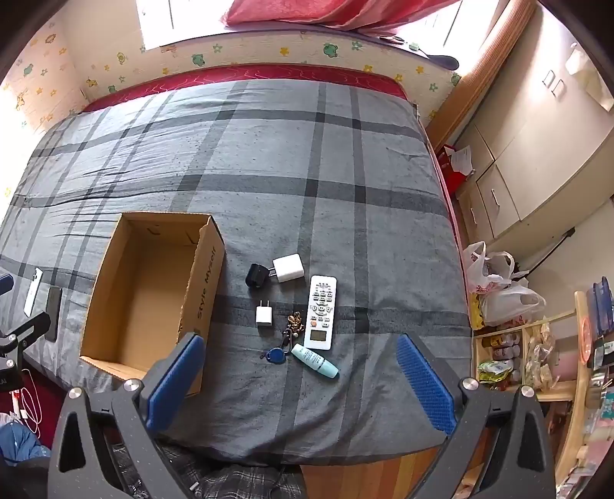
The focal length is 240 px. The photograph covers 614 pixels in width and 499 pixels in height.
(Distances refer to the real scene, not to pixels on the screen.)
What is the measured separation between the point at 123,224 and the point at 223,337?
31.0cm

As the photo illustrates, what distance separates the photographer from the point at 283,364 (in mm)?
391

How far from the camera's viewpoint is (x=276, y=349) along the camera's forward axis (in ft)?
1.300

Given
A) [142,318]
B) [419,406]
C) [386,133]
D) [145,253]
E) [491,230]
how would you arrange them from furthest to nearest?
[491,230]
[386,133]
[145,253]
[142,318]
[419,406]

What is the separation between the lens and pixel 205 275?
0.373 meters

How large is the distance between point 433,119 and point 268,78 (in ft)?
3.296

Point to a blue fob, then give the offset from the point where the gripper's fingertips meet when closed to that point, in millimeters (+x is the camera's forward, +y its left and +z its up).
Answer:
(275, 355), offset (264, 50, -122)

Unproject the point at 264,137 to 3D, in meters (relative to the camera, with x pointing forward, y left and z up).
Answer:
(0.599, 0.110, 0.365)

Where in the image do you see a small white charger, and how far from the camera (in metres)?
[263,313], 0.407 metres

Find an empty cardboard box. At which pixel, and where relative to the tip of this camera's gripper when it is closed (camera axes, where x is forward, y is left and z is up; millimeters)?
[104,292], offset (201, 382, -14)

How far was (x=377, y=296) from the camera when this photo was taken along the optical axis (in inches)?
17.45

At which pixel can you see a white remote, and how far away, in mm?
(321, 312), 418 mm

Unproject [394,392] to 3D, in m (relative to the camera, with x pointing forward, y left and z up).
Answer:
(0.371, -0.170, -0.236)

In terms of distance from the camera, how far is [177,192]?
518 millimetres

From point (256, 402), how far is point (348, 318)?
22.7cm

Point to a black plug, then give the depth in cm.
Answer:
(255, 275), 42.4 cm

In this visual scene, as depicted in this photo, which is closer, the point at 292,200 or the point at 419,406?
the point at 419,406

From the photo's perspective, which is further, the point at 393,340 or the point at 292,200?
the point at 292,200

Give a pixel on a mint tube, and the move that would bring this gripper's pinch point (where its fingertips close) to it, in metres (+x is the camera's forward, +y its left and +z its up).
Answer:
[315, 361], offset (0.250, -0.019, -0.126)

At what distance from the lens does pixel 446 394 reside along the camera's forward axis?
6.9 cm

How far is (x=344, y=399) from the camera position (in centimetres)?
36.5

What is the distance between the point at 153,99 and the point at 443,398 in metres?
1.215

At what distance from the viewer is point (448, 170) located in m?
1.122
